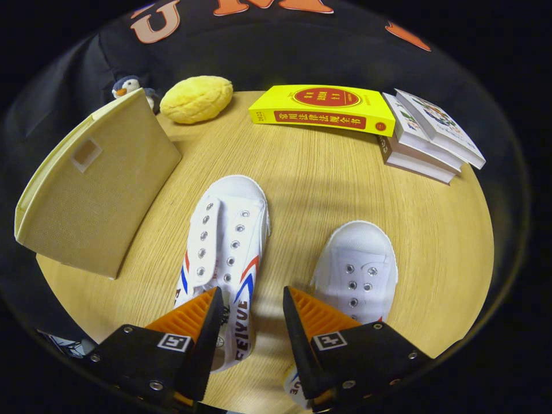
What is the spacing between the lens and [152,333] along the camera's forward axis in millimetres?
57

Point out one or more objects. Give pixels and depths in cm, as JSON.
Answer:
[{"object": "storage box", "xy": [99, 184], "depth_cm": 14.8}, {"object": "white shoe", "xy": [223, 241], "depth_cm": 16.8}, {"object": "yellow book", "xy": [324, 109], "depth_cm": 26.9}, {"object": "yellow plush", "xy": [196, 99], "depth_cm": 30.1}]

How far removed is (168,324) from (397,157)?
0.356 metres

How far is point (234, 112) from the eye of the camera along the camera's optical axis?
39.9 cm

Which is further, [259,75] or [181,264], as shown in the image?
[259,75]

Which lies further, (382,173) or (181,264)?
(382,173)

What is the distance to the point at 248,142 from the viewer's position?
32.4 centimetres

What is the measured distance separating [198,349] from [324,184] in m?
0.249

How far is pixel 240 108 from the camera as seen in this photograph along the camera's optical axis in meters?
0.412

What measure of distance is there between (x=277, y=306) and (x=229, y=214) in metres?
0.118

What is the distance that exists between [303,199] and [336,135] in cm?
17.5

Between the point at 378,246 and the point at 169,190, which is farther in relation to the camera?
the point at 169,190

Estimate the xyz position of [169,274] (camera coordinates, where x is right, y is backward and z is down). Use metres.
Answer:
(-0.130, -0.194, 0.097)

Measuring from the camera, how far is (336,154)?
0.946 feet

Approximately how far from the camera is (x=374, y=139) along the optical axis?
1.011ft

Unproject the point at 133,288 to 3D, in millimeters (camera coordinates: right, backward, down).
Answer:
(-191, -179, 128)

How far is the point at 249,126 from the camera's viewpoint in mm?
354

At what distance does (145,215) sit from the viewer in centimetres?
25.3
